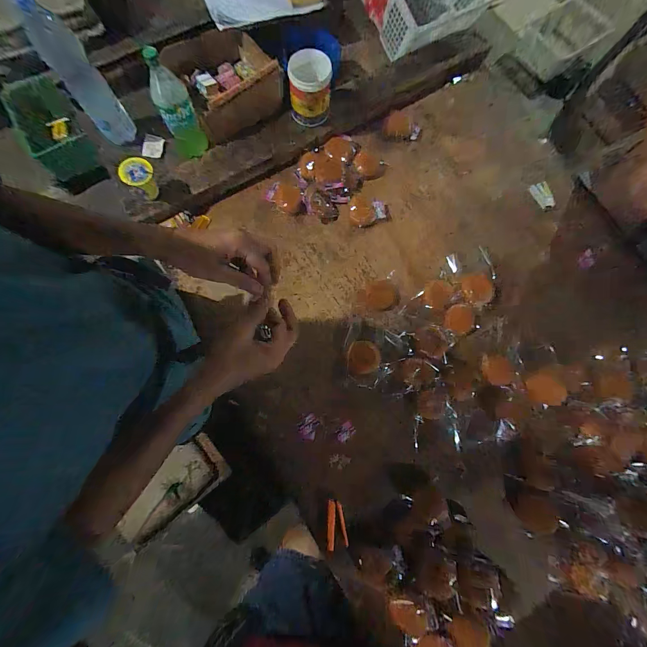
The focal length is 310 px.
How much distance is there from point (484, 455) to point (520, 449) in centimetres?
8.7

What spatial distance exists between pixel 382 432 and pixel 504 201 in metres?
0.79

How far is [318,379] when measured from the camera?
31.80 inches

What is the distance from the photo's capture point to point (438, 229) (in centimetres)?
89.8

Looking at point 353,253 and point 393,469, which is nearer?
point 393,469

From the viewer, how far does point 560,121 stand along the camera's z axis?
0.95 m

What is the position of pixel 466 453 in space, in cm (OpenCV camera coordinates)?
(34.4, 31.1, 74.6)

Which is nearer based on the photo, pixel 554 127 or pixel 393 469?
pixel 393 469

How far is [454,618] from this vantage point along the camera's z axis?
631 millimetres

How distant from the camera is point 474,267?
0.86 meters

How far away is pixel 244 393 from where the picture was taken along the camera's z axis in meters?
0.79

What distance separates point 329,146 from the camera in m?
0.90

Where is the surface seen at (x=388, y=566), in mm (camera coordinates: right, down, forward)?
(143, 532, 681)

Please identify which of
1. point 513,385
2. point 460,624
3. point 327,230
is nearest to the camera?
point 460,624

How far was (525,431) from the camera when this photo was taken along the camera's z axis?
75.1 cm

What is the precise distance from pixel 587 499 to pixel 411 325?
55.1 cm

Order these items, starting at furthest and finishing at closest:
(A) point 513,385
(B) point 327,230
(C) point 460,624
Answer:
(B) point 327,230
(A) point 513,385
(C) point 460,624

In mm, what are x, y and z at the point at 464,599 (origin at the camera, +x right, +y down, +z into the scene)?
(287, 564, 635)

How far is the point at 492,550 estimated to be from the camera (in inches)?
26.89

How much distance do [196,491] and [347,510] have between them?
448mm

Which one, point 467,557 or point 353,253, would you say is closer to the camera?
point 467,557

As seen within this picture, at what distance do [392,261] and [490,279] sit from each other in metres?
0.27

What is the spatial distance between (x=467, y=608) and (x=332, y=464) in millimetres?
382
